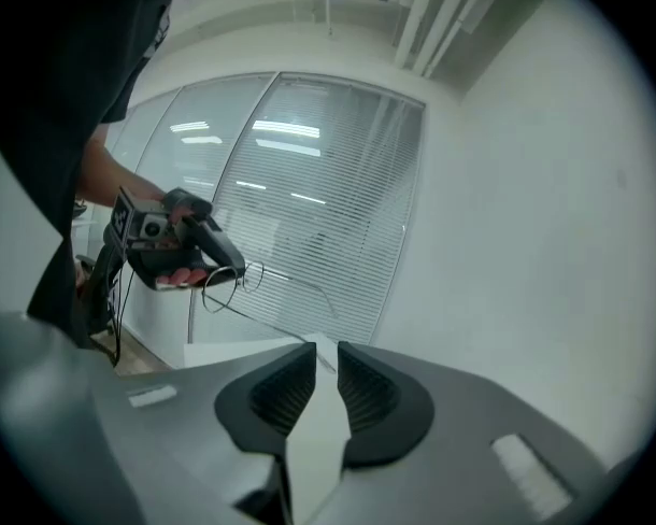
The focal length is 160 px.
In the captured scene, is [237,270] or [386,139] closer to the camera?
[237,270]

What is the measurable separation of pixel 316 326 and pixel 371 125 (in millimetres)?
1162

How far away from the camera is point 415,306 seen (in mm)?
627

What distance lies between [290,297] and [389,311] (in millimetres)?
477

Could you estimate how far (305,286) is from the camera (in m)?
0.76

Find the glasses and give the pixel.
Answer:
(231, 283)

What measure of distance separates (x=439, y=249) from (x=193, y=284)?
76.5 centimetres

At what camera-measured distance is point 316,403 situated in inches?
13.33

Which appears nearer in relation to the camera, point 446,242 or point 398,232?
point 446,242

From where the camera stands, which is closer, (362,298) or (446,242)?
(446,242)

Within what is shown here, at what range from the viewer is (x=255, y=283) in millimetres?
752

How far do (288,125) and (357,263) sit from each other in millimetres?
872

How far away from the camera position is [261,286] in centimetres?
75.5

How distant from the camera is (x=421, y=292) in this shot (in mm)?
623

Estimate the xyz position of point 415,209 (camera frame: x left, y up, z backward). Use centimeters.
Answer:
(-45.0, 27.3, -75.4)

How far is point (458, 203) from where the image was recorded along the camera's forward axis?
1.786 ft

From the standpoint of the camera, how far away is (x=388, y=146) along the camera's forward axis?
0.77 metres

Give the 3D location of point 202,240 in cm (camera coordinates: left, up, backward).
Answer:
(14.9, 2.6, -16.4)
